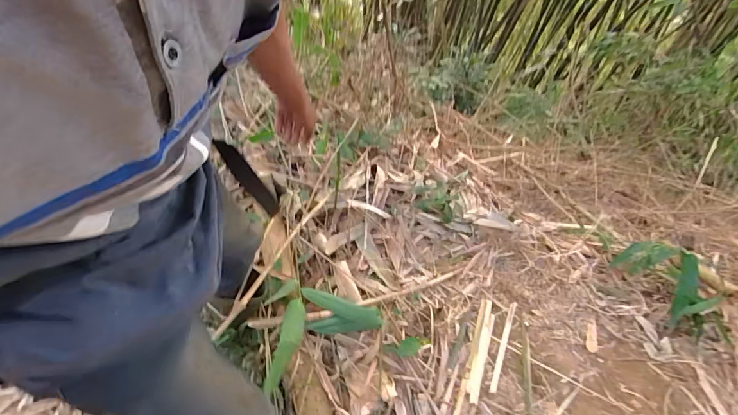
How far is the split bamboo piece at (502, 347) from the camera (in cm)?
109.0
